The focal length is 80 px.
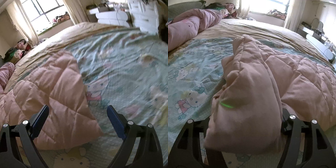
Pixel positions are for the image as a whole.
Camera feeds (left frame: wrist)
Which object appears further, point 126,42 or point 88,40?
point 88,40

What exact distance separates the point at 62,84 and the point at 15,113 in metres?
0.157

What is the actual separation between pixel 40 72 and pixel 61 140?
191mm

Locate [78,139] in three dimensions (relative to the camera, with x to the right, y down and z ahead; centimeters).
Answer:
(-0.6, 8.1, 9.5)

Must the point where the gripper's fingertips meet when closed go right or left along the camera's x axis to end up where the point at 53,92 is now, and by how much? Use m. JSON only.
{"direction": "left", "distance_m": 0.053}

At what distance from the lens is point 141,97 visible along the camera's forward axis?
15.1 centimetres

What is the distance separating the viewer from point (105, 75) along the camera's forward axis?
233 millimetres

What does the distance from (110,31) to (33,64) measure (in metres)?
0.692

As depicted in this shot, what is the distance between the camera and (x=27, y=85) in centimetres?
18.4

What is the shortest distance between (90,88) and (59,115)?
0.128 m

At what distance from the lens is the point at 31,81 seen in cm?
19.2

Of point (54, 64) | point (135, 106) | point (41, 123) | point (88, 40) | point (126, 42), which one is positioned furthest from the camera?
point (88, 40)

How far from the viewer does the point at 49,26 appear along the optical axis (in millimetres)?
2002

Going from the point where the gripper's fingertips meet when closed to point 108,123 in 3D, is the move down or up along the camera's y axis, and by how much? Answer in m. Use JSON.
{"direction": "down", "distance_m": 0.041}

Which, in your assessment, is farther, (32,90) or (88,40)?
(88,40)

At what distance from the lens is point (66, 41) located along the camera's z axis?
23.89 inches

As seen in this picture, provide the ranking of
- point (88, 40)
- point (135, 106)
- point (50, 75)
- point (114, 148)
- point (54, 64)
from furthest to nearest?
point (88, 40) > point (54, 64) > point (50, 75) > point (135, 106) > point (114, 148)

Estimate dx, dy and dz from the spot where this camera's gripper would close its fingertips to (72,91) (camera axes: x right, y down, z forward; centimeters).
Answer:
(-1.0, -2.5, 0.1)

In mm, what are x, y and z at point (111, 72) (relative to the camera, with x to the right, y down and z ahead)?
(86, -35, 232)

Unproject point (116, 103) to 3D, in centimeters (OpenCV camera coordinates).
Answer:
(7.5, 4.4, 16.9)

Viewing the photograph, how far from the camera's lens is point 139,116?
0.421 ft

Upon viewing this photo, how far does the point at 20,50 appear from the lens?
4.694 feet

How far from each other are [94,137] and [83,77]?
0.647 ft

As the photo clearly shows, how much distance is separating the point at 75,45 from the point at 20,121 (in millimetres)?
483

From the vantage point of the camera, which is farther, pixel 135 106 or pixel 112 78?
pixel 112 78

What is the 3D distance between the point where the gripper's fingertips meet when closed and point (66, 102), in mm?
21

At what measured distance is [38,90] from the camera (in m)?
0.160
